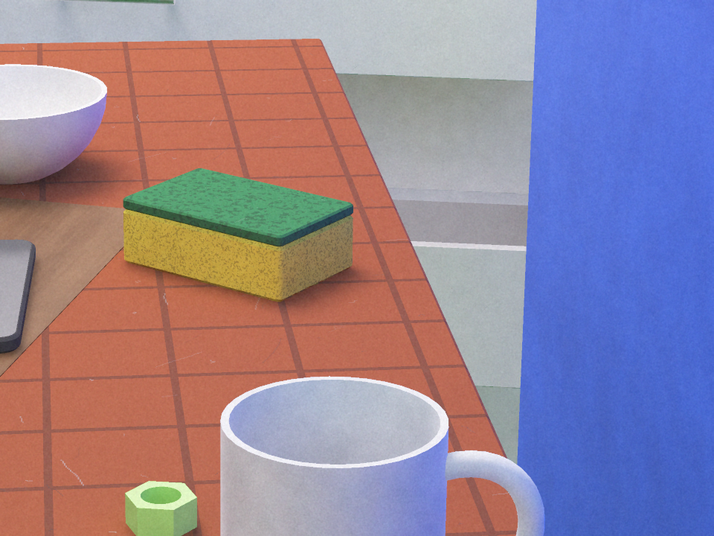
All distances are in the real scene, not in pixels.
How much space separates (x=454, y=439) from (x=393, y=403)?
159mm

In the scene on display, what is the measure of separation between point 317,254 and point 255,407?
34.3 cm

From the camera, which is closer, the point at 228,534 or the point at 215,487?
the point at 228,534

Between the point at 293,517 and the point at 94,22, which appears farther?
the point at 94,22

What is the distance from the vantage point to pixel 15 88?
4.834 ft

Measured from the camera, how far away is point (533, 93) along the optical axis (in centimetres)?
178.3

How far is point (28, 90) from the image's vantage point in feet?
4.833

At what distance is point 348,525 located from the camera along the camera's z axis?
2.830 ft

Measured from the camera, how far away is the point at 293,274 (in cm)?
124.0

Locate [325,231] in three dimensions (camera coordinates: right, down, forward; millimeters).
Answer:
(-16, -19, 1257)

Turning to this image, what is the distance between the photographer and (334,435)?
3.078 feet

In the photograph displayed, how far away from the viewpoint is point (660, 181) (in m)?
1.421

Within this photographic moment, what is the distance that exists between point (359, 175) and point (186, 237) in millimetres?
205

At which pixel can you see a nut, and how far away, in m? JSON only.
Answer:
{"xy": [161, 509], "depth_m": 0.978}

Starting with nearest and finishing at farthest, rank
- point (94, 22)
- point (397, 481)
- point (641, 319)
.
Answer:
point (397, 481), point (641, 319), point (94, 22)

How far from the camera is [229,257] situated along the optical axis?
1.246 metres

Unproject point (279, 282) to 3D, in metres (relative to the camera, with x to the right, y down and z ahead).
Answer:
(-0.039, 0.007, 1.233)

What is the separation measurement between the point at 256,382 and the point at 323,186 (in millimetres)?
298
